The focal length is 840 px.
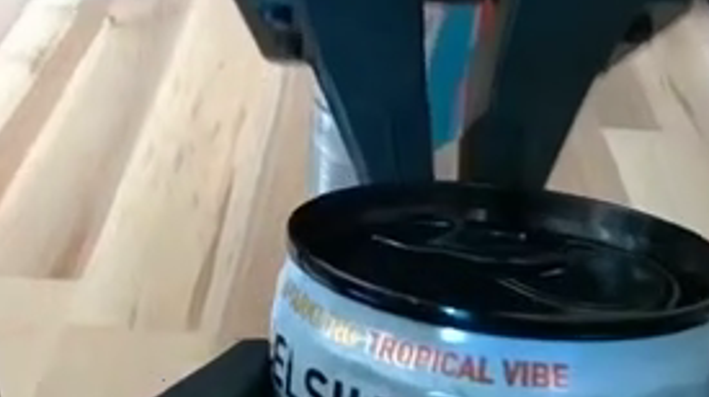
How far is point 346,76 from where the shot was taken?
0.136 meters

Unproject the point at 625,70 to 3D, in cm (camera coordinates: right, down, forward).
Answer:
(15.4, -7.2, 46.8)

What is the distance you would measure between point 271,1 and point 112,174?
24.7cm

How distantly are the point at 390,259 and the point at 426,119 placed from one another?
0.046 metres

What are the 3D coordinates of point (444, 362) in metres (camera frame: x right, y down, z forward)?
(0.009, 0.016, 0.078)

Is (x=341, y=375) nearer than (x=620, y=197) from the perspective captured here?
Yes

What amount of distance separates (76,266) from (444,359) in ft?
0.873

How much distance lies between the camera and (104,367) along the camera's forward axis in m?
0.281

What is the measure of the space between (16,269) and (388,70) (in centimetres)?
22.8

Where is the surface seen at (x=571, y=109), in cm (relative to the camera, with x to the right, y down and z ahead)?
(3.6, -1.5, 13.7)

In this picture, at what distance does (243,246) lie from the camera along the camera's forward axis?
33.4 centimetres

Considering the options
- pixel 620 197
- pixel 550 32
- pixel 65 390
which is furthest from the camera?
pixel 620 197

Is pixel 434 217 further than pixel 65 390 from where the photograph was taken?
No

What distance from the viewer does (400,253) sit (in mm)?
100

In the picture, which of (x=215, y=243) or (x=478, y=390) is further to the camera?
(x=215, y=243)

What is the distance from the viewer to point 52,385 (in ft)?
0.899

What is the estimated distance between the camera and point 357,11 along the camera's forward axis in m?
0.132

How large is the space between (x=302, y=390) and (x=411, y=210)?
0.034m

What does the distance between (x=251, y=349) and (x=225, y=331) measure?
198 mm

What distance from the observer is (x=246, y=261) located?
0.325 m

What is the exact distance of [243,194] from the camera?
0.360 m

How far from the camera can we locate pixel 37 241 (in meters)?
0.329

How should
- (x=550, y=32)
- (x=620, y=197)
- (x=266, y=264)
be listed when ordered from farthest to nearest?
1. (x=620, y=197)
2. (x=266, y=264)
3. (x=550, y=32)
